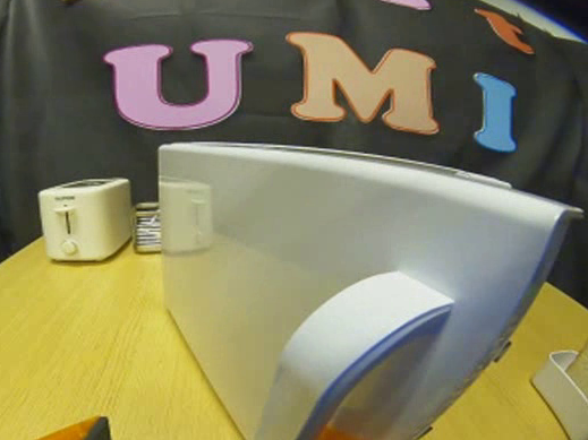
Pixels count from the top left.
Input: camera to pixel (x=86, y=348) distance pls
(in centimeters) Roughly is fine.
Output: approx. 29 centimeters
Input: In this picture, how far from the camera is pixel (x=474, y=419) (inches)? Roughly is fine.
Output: approx. 10 inches
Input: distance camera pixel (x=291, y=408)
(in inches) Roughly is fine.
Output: approx. 4 inches
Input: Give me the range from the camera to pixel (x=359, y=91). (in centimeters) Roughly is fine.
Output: approx. 79 centimeters
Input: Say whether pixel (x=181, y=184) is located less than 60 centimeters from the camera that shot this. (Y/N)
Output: Y
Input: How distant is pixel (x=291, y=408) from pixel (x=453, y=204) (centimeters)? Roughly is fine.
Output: approx. 8 centimeters
